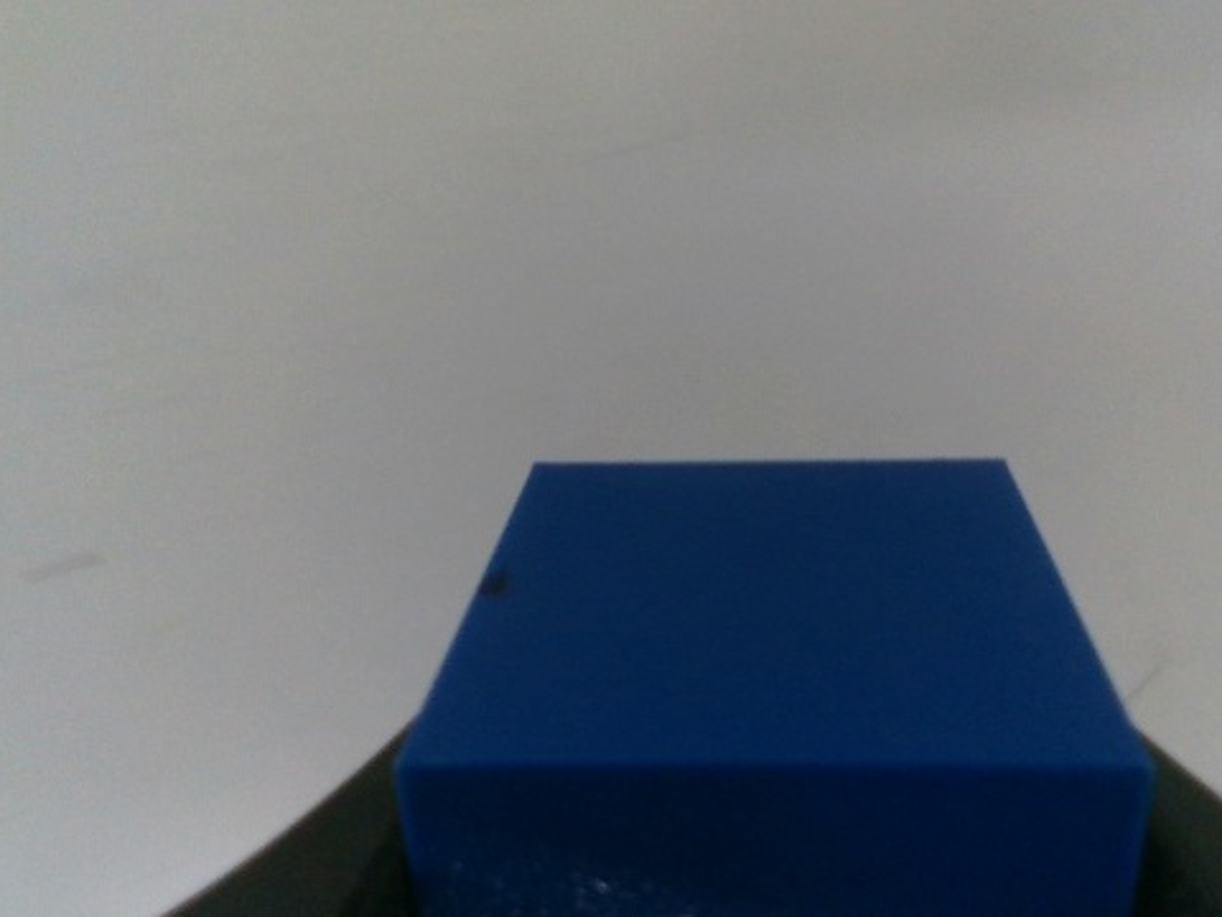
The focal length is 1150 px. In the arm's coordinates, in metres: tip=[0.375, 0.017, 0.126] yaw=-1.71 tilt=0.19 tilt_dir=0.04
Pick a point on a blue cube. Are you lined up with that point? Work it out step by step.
Blue cube: at (777, 666)
Going straight down, the gripper lands at: (756, 775)
Error right in the picture ≈ 0.002 m
Error up in the picture ≈ 0.015 m
Picture right, in the arm's axes = (cos(yaw), sin(yaw)) = (cos(-1.71), sin(-1.71)) = (-0.139, -0.990)
Picture up, in the arm's axes = (-sin(yaw), cos(yaw)) = (0.990, -0.139)
Move = error right * picture right + error up * picture up = 0.002 * (-0.139, -0.990) + 0.015 * (0.990, -0.139) = (0.015, -0.004) m
Target = tip + move = (0.375, 0.017) + (0.015, -0.004) = (0.390, 0.013) m
Distance to move = sqrt(0.015^2 + (-0.004)^2) = 0.016 m
Lined up (within 0.02 m)? 0.016 < 0.02, so yes
